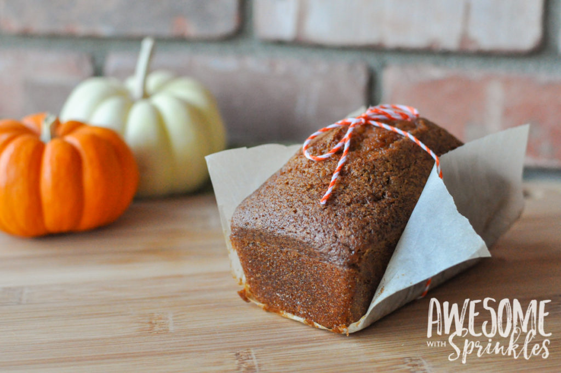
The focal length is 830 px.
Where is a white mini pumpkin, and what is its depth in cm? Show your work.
Pixel: (155, 123)
Edge pixels: (89, 78), (206, 166)
Size in pixels = sqrt((206 - 89)**2 + (166 - 78)**2) = 146 px
Actual size ~ 10.8 cm
Depth = focal length * actual size / size in pixels = 830 * 10.8 / 146 = 61.4 cm
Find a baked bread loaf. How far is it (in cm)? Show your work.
Pixel: (337, 229)
Edge pixels: (258, 301), (428, 121)
Size in pixels = sqrt((428 - 258)**2 + (301 - 121)**2) = 248 px
Actual size ~ 12.8 cm
Depth = focal length * actual size / size in pixels = 830 * 12.8 / 248 = 42.8 cm
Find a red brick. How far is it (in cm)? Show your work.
Pixel: (266, 92)
Edge pixels: (107, 69), (363, 103)
Size in pixels = sqrt((363 - 107)**2 + (103 - 69)**2) = 258 px
Actual size ~ 20.6 cm
Depth = focal length * actual size / size in pixels = 830 * 20.6 / 258 = 66.3 cm
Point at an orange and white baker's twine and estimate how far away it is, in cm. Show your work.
Pixel: (372, 121)
Edge pixels: (303, 153), (414, 136)
Size in pixels = sqrt((414 - 303)**2 + (153 - 136)**2) = 112 px
Actual size ~ 6.3 cm
Depth = focal length * actual size / size in pixels = 830 * 6.3 / 112 = 46.7 cm
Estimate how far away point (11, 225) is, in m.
0.534
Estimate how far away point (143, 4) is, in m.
0.657
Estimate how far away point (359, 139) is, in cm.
45.4
